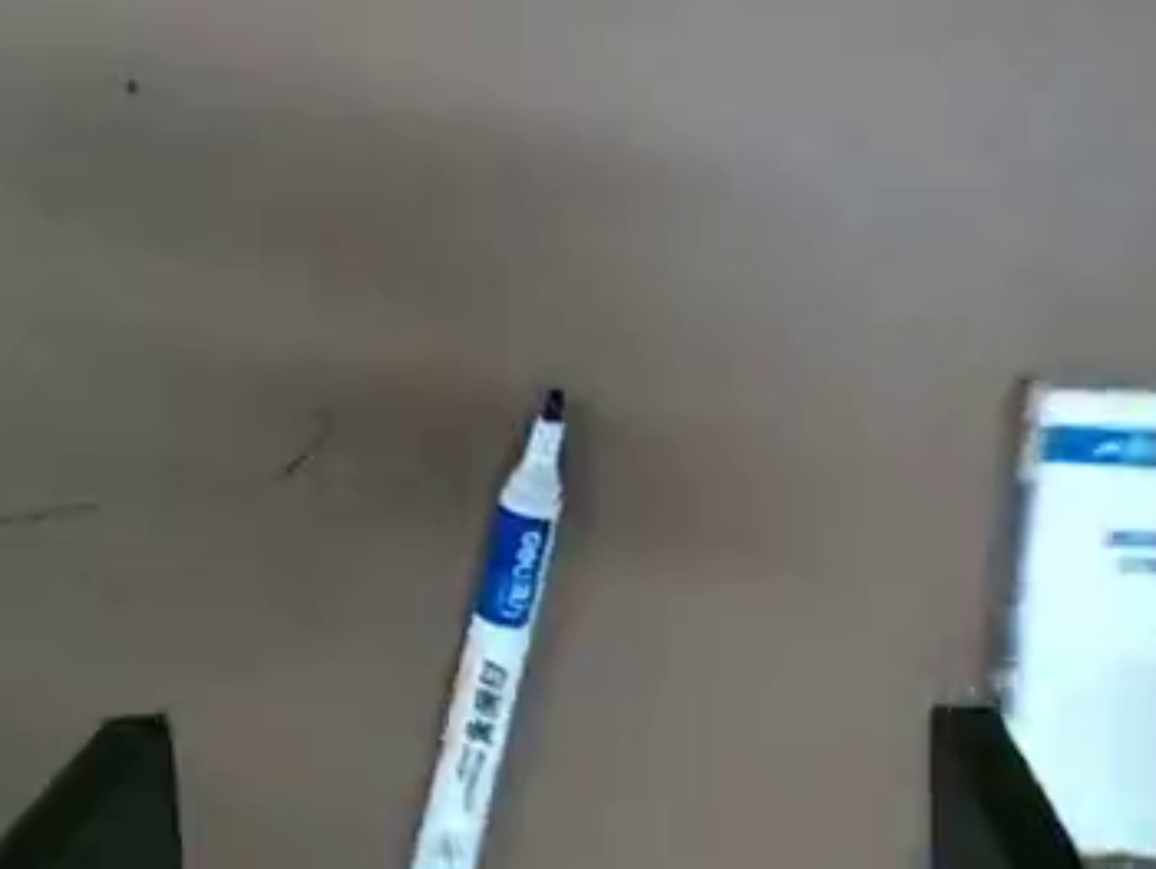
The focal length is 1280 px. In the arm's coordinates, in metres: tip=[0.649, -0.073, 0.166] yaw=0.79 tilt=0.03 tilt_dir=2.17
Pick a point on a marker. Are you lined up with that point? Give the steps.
Marker: pixel (533, 497)
Where the gripper would land: (599, 437)
Gap right in the picture ~ -0.017 m
Gap up in the picture ~ -0.013 m
Picture right, in the arm's axes = (cos(yaw), sin(yaw)) = (cos(0.79), sin(0.79)) = (0.704, 0.710)
Picture up, in the arm's axes = (-sin(yaw), cos(yaw)) = (-0.710, 0.704)
Move = gap right * picture right + gap up * picture up = -0.017 * (0.704, 0.710) + (-0.013) * (-0.710, 0.704) = (-0.003, -0.021) m
Target = tip + move = (0.649, -0.073) + (-0.003, -0.021) = (0.646, -0.094) m
Distance to move = sqrt((-0.003)**2 + (-0.021)**2) = 0.021 m
Lined up (within 0.02 m)? 0.021 >= 0.02, so no
